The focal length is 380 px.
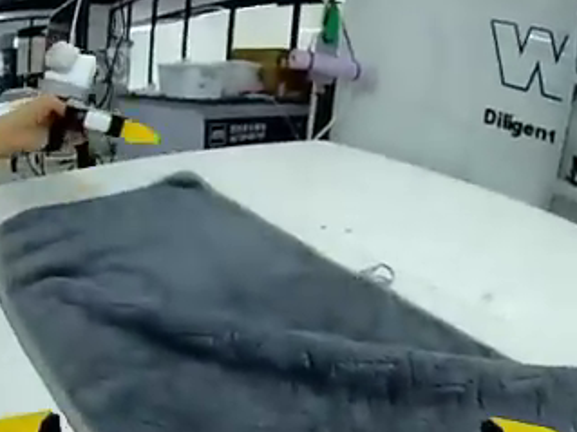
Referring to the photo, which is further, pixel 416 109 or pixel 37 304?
pixel 416 109

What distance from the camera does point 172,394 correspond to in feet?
0.671

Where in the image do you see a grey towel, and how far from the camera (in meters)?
[288,355], 0.241 meters

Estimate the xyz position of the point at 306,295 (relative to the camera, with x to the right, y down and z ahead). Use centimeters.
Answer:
(1.6, 7.0, 33.2)

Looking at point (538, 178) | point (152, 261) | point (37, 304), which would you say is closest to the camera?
point (37, 304)

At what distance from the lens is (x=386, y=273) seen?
405mm

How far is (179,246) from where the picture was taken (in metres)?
0.385

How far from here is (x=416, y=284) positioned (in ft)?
1.283

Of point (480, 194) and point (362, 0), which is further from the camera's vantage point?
point (362, 0)

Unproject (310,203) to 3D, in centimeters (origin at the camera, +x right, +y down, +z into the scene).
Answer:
(3.4, -2.0, 59.9)

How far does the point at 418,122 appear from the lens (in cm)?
251.4

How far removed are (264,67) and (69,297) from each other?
2.743 meters

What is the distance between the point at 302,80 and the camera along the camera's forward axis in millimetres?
2775

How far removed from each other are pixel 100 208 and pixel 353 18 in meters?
2.652

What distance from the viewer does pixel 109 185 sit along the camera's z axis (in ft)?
1.957

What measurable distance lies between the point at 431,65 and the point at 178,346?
2629 millimetres

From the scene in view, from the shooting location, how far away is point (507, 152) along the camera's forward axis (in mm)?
2211

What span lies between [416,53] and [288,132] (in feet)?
3.607
